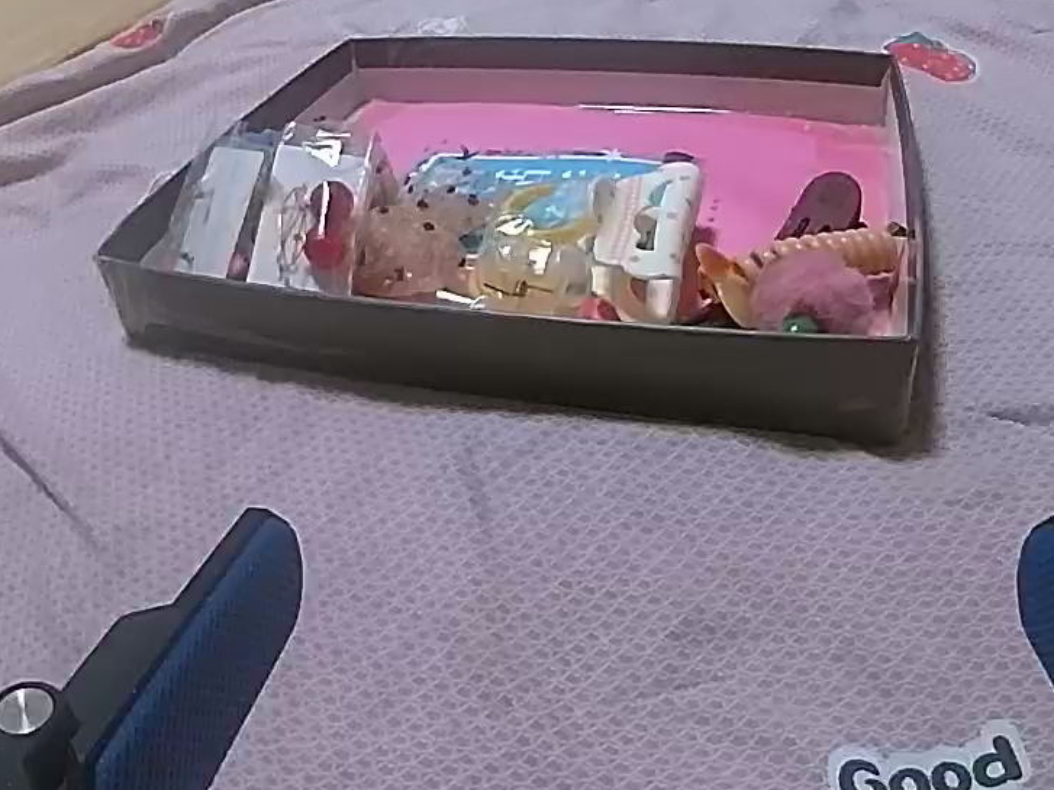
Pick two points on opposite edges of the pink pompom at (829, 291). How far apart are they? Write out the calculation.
Actual size ~ 3.8 cm
Endpoints: (753, 289), (873, 293)
Size in pixels = sqrt((873 - 753)**2 + (293 - 289)**2) = 120 px
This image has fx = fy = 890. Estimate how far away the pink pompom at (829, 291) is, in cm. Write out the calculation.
Distance from the camera = focal length * actual size / size in pixels = 890 * 3.8 / 120 = 28.2 cm
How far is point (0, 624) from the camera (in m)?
0.202
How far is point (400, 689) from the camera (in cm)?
20.2
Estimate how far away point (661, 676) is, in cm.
20.6
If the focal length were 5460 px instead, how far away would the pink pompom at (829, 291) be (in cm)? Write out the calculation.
Distance from the camera = focal length * actual size / size in pixels = 5460 * 3.8 / 120 = 172.9 cm
